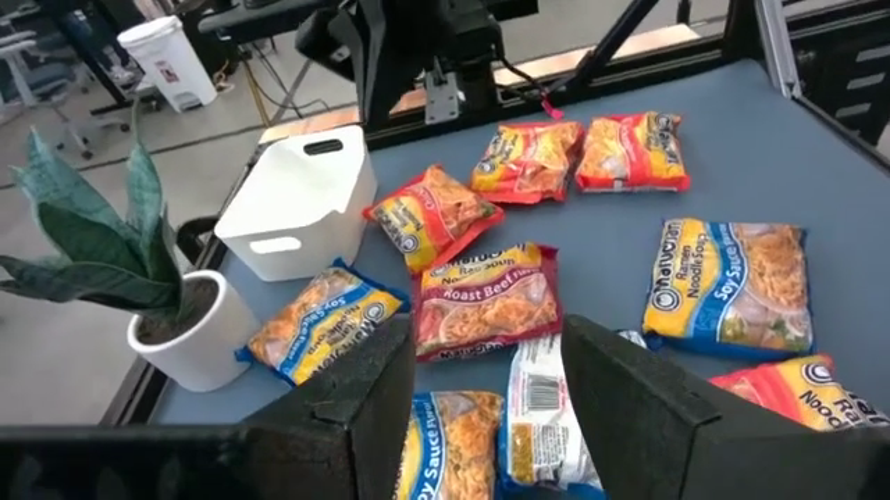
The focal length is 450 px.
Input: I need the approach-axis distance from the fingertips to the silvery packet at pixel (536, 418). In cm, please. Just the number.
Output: 15.3
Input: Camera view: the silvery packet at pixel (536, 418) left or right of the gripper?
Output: right
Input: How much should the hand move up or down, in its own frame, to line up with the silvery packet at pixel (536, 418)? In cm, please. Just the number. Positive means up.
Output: -15.4
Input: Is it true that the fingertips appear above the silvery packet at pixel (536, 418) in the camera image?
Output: yes
